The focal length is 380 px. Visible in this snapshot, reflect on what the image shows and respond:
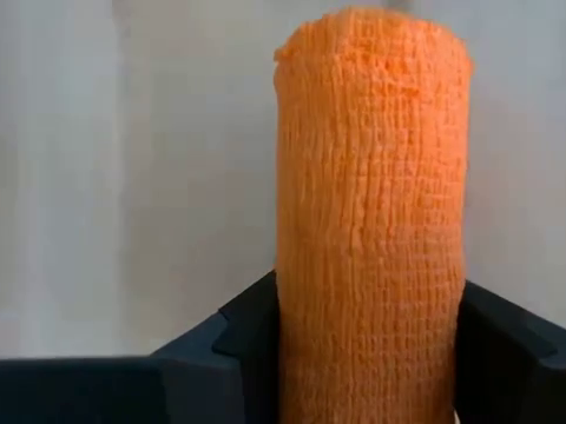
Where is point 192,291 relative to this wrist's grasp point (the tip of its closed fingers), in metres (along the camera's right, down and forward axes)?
(-0.053, 0.008, 0.024)

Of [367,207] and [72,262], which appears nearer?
[367,207]

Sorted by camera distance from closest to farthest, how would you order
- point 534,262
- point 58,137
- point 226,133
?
point 534,262 → point 226,133 → point 58,137

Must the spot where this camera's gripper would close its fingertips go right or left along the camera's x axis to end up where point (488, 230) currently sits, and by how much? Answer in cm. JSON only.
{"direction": "right", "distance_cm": 3.4}

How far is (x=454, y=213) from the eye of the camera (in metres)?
0.075

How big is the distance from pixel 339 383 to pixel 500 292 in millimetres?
57

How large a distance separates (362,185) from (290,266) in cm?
2.2

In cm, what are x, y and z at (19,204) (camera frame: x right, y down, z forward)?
(-9.9, -0.3, 15.5)

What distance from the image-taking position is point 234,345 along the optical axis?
6.3cm

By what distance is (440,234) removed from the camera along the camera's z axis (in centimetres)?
7.3

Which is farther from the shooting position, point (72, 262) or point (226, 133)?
point (72, 262)

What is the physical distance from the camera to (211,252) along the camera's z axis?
0.128 m

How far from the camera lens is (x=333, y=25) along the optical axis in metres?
0.073

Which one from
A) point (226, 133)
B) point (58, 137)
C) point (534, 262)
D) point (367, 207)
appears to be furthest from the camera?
point (58, 137)

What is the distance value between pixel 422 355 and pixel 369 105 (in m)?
0.049

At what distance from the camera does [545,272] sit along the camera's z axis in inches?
3.71

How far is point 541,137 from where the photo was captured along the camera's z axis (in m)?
0.093

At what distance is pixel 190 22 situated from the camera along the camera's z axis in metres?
0.127

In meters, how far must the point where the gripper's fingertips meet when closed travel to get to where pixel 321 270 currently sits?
0.039

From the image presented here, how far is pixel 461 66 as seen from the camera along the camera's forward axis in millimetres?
77

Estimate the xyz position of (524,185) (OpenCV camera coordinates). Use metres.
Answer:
(0.065, -0.007, 0.095)

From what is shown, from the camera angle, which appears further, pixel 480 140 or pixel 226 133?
pixel 226 133

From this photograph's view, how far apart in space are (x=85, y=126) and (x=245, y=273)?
7.9 cm

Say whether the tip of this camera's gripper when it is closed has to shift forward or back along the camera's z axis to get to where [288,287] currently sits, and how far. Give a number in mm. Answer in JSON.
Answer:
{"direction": "back", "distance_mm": 29}

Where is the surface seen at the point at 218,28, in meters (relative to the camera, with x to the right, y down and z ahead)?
(-0.020, -0.058, 0.124)

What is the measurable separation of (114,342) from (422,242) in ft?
0.394

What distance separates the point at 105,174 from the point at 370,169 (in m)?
0.106
